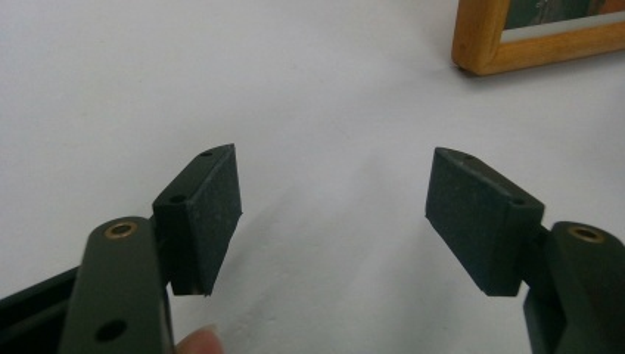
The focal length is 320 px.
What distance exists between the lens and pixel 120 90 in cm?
15.7

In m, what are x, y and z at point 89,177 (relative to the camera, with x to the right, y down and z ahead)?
(-0.093, 0.000, 0.132)

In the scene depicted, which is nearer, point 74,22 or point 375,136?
point 375,136

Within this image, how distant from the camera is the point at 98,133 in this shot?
5.65 inches

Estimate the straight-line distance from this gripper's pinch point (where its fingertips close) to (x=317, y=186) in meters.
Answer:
0.03

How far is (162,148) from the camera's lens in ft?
0.46

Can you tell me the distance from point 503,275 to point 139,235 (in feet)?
0.28

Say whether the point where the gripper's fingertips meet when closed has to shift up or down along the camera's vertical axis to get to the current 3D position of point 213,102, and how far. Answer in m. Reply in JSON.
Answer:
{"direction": "up", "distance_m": 0.032}

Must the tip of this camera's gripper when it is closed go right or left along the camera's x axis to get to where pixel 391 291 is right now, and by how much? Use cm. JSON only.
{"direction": "right", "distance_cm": 2.3}

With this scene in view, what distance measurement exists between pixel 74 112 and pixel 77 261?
0.245 feet

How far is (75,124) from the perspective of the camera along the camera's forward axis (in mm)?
145

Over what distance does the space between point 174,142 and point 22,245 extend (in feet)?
0.22

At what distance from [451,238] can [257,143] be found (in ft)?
0.29

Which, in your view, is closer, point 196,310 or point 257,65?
point 196,310

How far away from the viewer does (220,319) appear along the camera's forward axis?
0.11 meters

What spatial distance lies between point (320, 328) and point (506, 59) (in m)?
0.16

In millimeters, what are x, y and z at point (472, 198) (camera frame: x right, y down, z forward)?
(42, 6, 83)

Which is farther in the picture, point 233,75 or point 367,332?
point 233,75

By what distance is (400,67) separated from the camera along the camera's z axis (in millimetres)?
175

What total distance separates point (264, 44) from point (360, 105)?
0.220 ft

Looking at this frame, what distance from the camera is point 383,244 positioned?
0.12m

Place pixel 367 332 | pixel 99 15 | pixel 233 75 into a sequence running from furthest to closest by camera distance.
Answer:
pixel 99 15 → pixel 233 75 → pixel 367 332

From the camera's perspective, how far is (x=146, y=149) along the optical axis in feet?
0.46

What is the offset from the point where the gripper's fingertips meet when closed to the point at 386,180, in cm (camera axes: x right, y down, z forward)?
(2.7, 0.6, 3.0)

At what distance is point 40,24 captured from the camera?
17.9 cm

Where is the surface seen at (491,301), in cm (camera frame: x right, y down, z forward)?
(6.4, 4.4, 11.4)

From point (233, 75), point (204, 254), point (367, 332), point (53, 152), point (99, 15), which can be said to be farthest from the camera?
point (99, 15)
